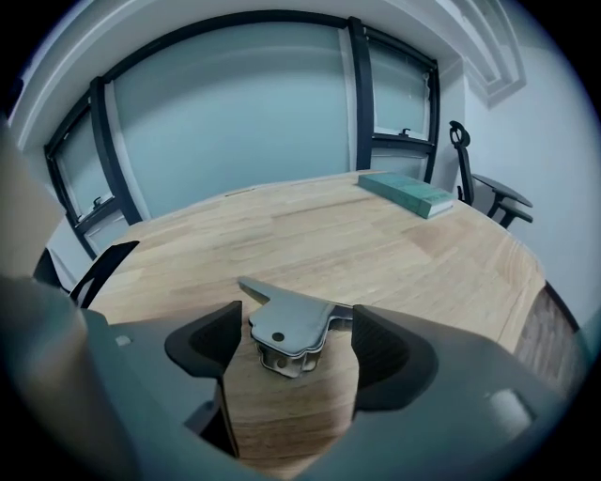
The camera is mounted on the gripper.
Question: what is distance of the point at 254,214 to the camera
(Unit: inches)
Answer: 13.1 in

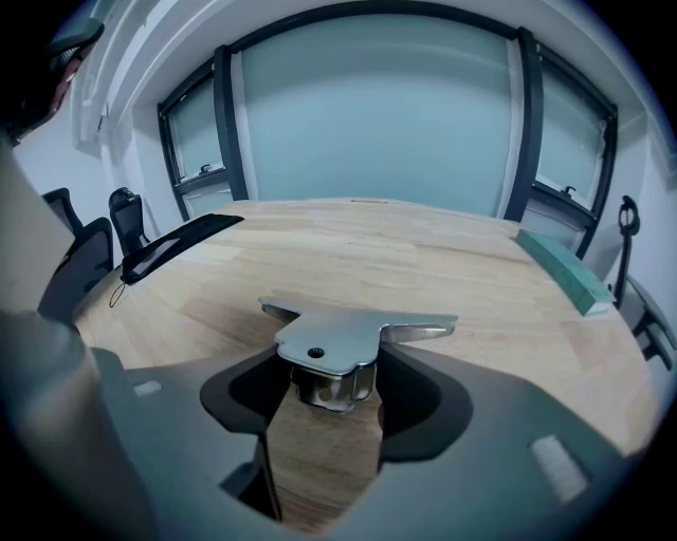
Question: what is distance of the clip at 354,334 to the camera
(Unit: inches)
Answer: 3.9 in

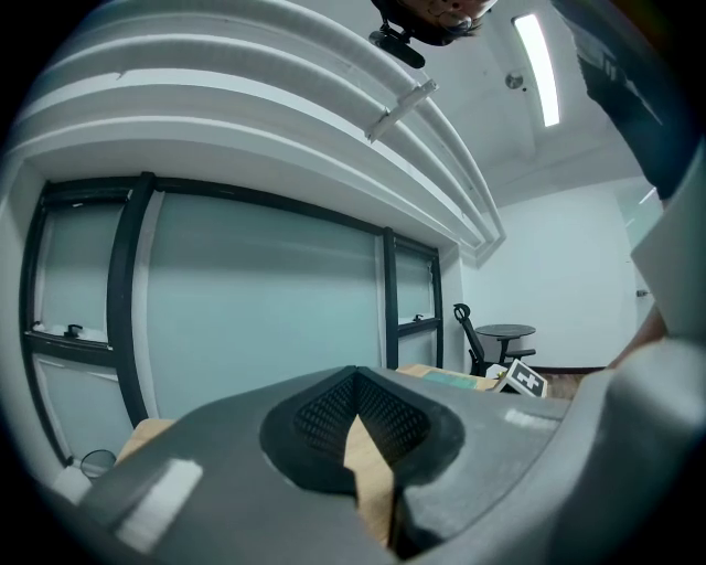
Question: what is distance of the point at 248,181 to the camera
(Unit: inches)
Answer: 26.5 in

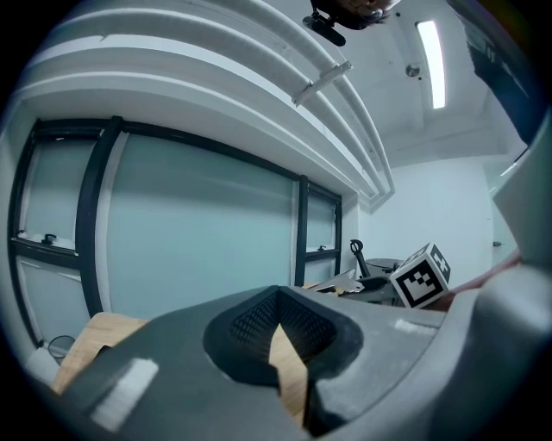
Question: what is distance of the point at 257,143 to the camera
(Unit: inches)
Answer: 32.3 in

